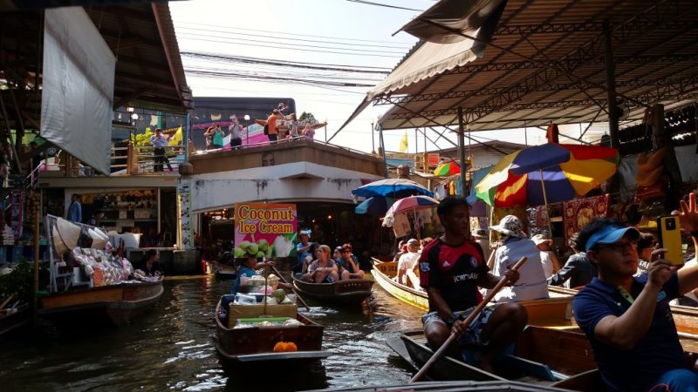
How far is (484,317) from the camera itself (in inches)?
189

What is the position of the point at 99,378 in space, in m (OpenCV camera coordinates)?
(-3.18, 2.33, 7.35)

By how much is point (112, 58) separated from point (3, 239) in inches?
162

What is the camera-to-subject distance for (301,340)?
22.7 ft

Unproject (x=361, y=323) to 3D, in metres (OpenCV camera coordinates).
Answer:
(0.25, 2.48, 11.18)

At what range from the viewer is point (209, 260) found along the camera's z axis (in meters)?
26.0

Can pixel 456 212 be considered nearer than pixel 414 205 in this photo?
Yes

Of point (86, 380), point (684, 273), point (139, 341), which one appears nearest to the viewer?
point (684, 273)

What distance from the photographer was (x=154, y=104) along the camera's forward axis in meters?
15.8

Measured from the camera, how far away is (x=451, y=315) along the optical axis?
480cm

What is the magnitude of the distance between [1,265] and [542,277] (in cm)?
993

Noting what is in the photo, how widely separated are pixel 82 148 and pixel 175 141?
903 inches

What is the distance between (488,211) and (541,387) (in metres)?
14.2

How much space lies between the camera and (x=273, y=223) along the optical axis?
966cm

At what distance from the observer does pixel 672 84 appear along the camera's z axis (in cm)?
1565

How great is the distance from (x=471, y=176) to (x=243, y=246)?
424 inches

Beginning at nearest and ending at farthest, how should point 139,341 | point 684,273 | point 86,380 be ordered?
point 684,273 < point 86,380 < point 139,341

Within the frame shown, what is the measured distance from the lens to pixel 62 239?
33.9ft

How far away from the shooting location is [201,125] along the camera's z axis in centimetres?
4050

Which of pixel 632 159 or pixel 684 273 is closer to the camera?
pixel 684 273

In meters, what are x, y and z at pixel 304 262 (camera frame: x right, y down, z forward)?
(-1.15, 1.74, 15.04)

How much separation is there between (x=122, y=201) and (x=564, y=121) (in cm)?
1656

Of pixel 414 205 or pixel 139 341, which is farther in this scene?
pixel 414 205
